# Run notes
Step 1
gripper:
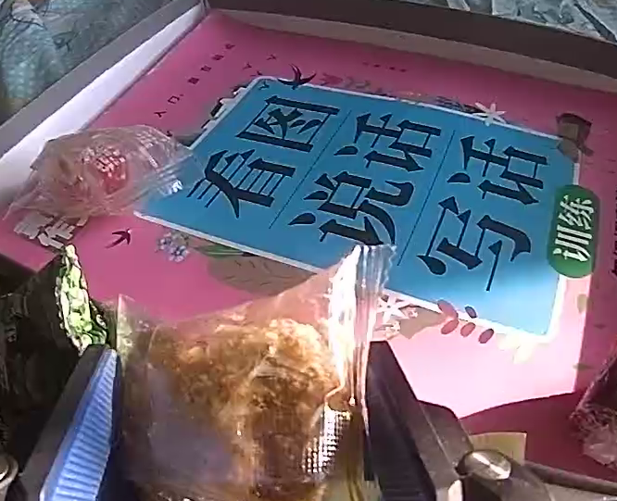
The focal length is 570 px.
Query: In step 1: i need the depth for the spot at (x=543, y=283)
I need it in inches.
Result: Somewhere near 7.5 inches.
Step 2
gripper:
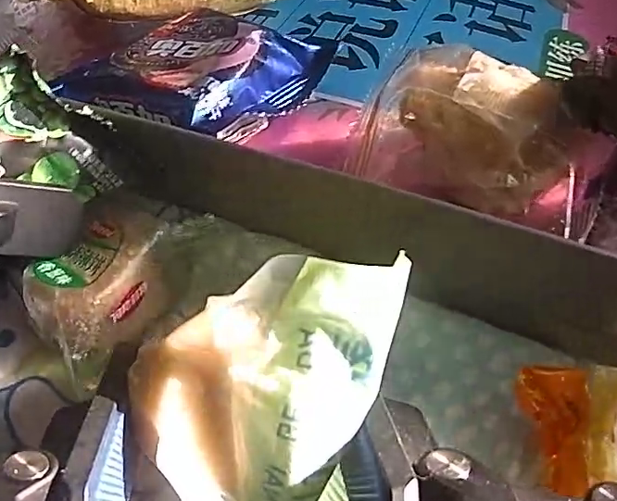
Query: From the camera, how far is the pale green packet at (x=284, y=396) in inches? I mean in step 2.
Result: About 3.4 inches from the camera.
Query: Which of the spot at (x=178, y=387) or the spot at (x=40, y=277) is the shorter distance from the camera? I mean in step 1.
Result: The spot at (x=178, y=387) is closer to the camera.
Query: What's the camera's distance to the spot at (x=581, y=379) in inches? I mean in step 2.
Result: The spot at (x=581, y=379) sits about 4.4 inches away.
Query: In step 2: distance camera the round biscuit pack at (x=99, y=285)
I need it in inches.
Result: About 5.1 inches.
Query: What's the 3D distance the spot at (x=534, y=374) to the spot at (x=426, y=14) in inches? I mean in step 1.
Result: 8.2 inches or so.
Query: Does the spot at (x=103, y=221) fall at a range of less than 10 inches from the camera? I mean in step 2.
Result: Yes
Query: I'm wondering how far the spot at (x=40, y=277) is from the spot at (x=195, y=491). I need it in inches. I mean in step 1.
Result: ~2.9 inches
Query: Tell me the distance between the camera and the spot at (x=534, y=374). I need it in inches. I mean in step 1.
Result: Around 6.5 inches.
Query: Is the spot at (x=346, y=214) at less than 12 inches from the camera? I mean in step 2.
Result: Yes
